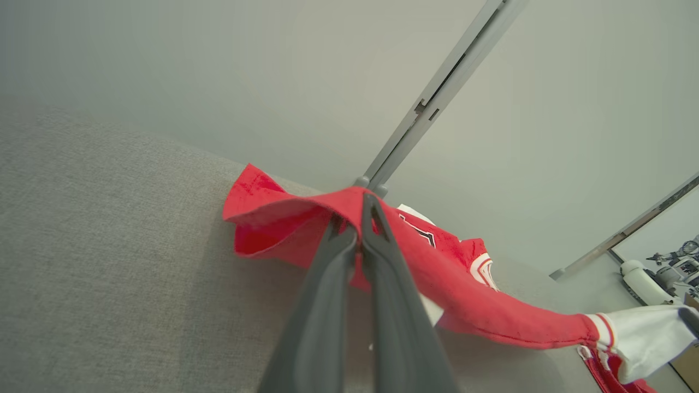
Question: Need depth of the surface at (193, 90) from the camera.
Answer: Roughly 57 centimeters from the viewpoint.

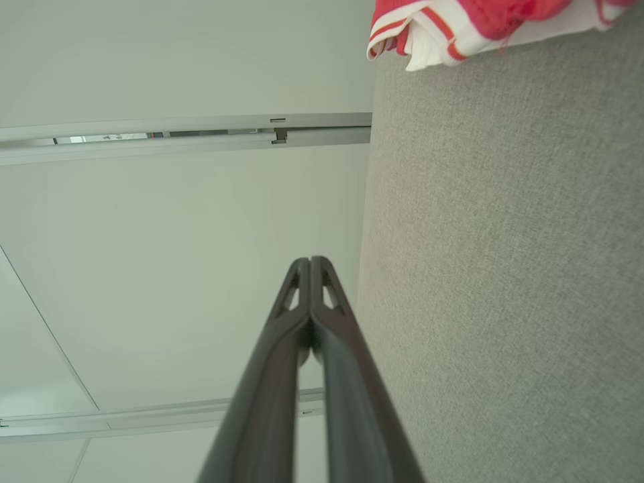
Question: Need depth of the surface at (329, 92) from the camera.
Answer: Roughly 74 centimeters from the viewpoint.

